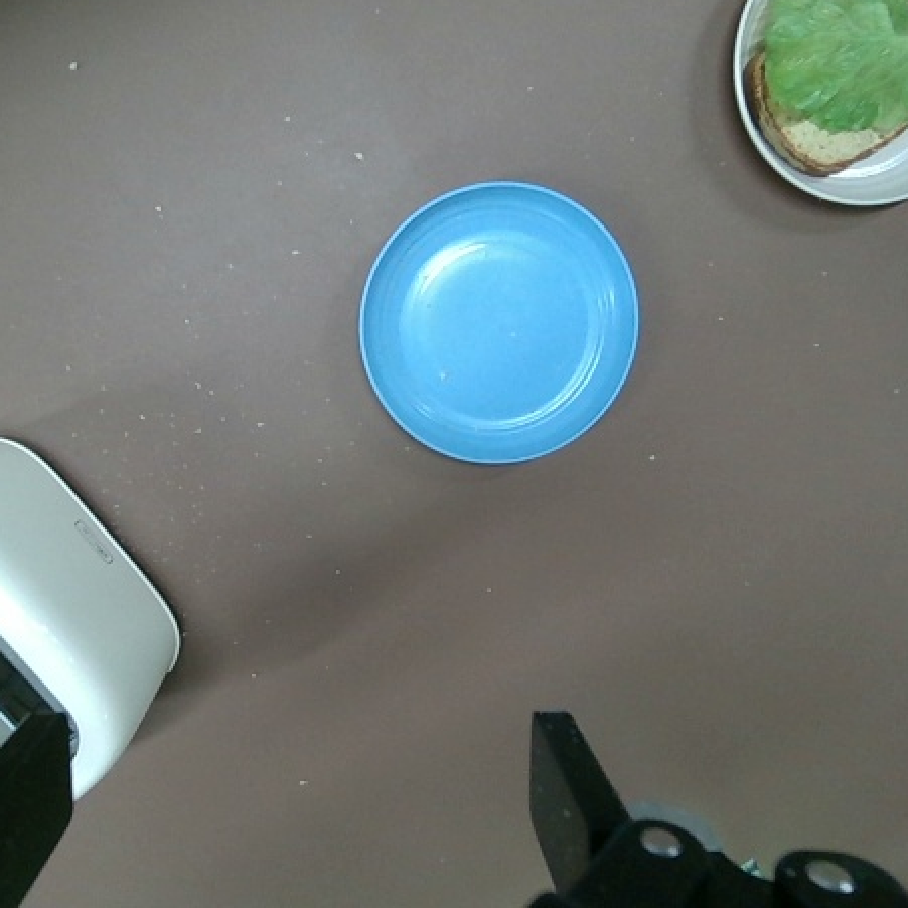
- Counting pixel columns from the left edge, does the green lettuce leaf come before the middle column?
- no
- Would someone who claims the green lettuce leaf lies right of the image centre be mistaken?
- no
